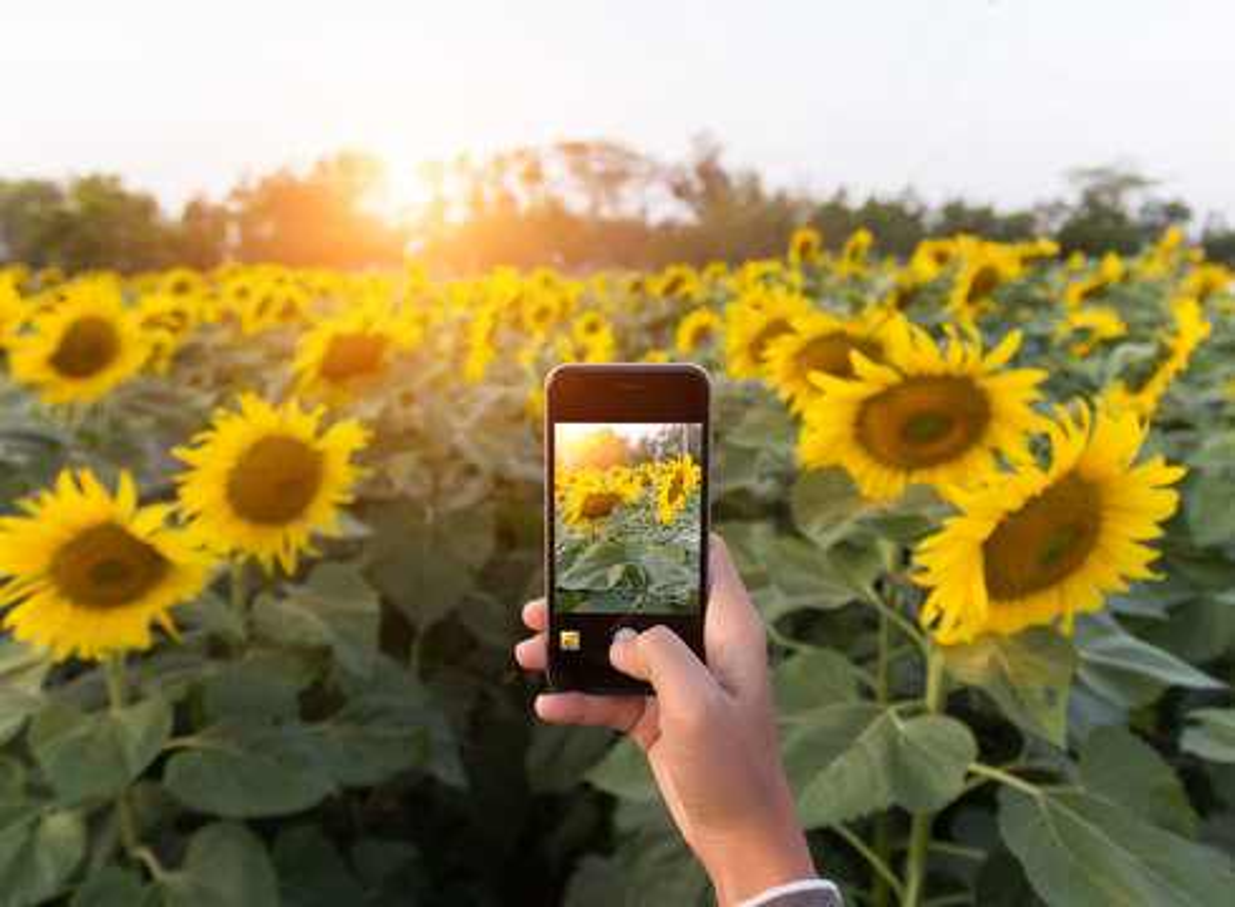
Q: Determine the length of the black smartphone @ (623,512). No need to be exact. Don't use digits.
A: one hundred thirty-six millimetres
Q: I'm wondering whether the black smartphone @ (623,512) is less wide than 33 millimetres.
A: no
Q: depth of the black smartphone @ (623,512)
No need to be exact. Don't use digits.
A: five hundred six millimetres
